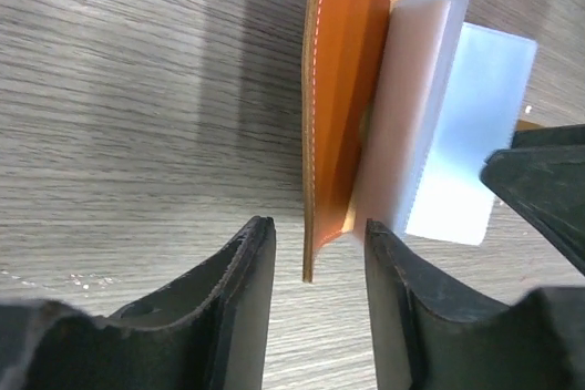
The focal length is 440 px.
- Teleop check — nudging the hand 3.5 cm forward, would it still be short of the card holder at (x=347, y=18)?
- Yes.
